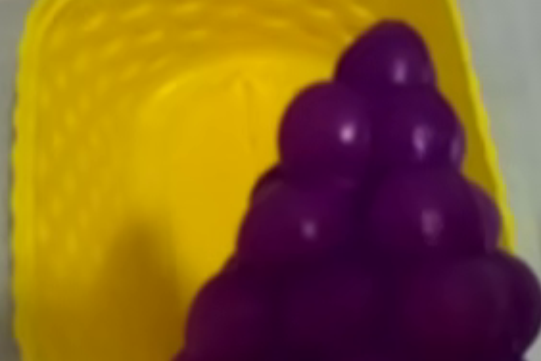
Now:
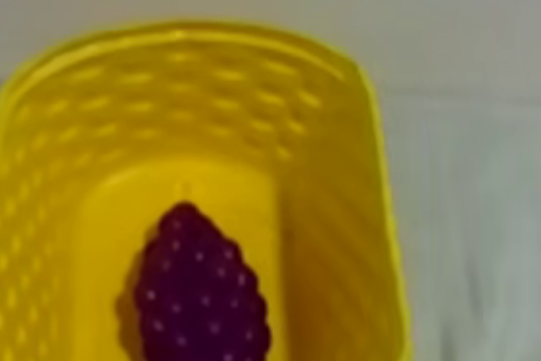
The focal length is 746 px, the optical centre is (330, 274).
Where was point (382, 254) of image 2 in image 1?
[475, 151]
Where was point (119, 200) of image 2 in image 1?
[176, 109]
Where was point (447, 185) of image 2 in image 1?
[529, 59]
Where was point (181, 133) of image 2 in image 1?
[234, 30]
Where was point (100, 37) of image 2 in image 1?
out of view
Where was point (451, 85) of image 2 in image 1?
out of view
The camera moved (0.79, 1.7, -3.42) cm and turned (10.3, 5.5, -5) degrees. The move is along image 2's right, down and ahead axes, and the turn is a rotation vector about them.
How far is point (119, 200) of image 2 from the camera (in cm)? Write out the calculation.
In image 1: (176, 109)
Lens distortion: too large to triangulate
Estimated depth: about 44.0 cm
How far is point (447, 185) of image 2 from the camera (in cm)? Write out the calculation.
In image 1: (529, 59)
Lens distortion: too large to triangulate
Estimated depth: about 48.1 cm
